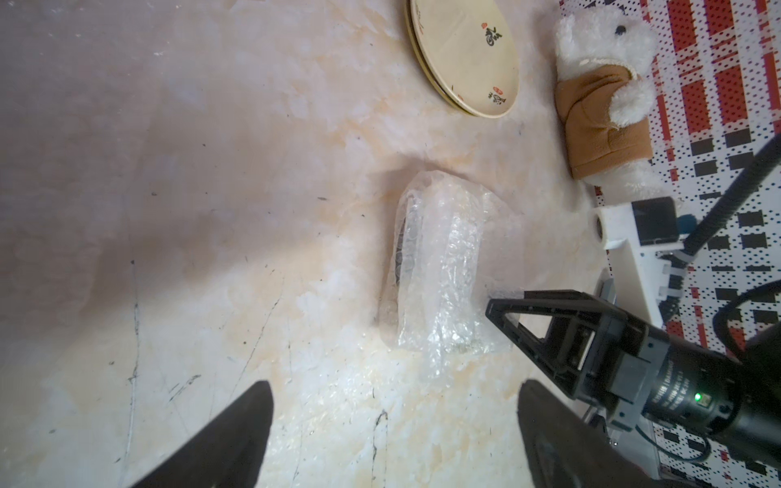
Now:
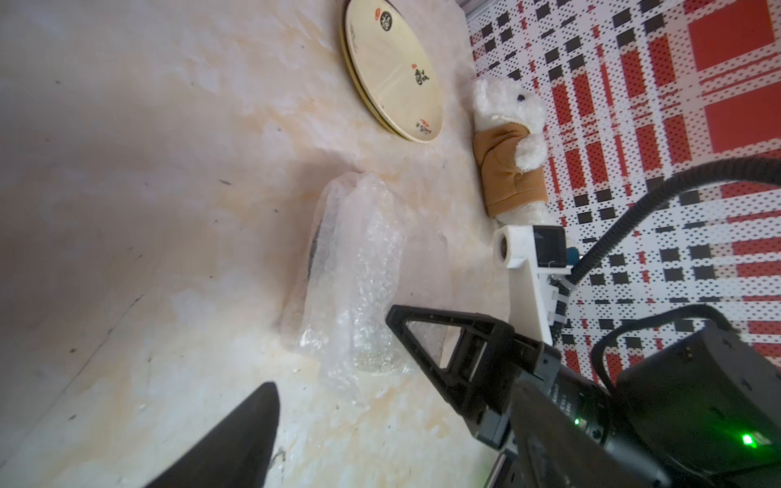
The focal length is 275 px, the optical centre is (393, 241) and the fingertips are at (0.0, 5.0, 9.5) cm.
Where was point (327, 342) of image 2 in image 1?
[420, 339]
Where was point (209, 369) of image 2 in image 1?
[328, 352]
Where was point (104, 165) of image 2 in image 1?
[240, 204]
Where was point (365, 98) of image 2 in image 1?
[434, 82]
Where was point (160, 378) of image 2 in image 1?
[297, 359]
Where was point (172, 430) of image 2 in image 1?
[309, 396]
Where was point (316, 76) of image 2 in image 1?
[385, 71]
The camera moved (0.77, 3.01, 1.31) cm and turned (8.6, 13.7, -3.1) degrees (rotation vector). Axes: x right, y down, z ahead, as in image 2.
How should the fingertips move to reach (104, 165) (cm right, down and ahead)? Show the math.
Same point in image 1: (240, 204)
Lens distortion: small
Corrected for the turn = (240, 204) rotated by (-8.6, -13.7, 3.1) degrees = (143, 231)
Shift in y = 231 − 165 = 66 px
Pixels from centre = 231 − 241 = -10 px
Depth = (focal length × move down − pixels from centre × move ahead) ÷ shift = (275 × 3.01 − (-10) × 1.31) ÷ 66 = (827.75 − (-13.1)) ÷ 66 = 840.85 ÷ 66 = 12.7 cm
Right of the camera ≈ -13.5 cm
Down from the camera ≈ -3.3 cm
Offset = (right, down, depth) − fingertips = (-13.5, -3.3, 12.7) − (0.0, 5.0, 9.5) = (-13.5, -8.3, 3.2) cm
Between the fingers? no
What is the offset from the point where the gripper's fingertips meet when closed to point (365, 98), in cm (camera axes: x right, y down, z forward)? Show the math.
Same point in image 1: (434, 82)
Lens distortion: small
Corrected for the turn = (434, 82) rotated by (-8.6, -13.7, 3.1) degrees = (374, 135)
Shift in y = 135 − 98 = 37 px
Pixels from centre = 135 − 241 = -106 px
Depth = (focal length × move down − pixels from centre × move ahead) ÷ shift = (275 × 3.01 − (-106) × 1.31) ÷ 37 = (827.75 − (-138.86)) ÷ 37 = 966.61 ÷ 37 = 26.1 cm
Right of the camera ≈ -2.6 cm
Down from the camera ≈ -12.7 cm
Offset = (right, down, depth) − fingertips = (-2.6, -12.7, 26.1) − (0.0, 5.0, 9.5) = (-2.6, -17.7, 16.6) cm
Between the fingers? no
